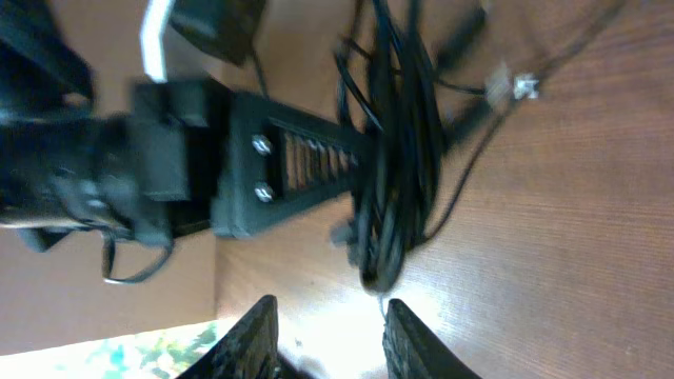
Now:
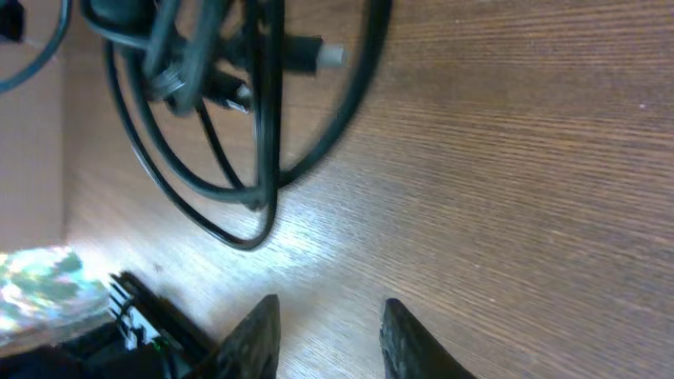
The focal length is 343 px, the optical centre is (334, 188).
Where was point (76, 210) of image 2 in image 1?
[225, 288]
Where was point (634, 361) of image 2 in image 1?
out of view
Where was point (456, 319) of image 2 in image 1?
out of view
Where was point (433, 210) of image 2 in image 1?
[567, 294]
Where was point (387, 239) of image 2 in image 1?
[522, 322]
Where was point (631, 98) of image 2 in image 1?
out of view
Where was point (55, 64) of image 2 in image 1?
hidden
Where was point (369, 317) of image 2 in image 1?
out of view
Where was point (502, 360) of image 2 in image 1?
out of view
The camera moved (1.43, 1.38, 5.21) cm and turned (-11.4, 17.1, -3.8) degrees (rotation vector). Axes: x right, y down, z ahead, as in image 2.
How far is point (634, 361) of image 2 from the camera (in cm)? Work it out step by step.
In image 1: out of view, so can't triangulate
Estimated depth ≈ 14.1 cm
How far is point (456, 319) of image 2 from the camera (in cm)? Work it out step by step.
In image 1: out of view, so can't triangulate
Estimated depth ≈ 18.9 cm
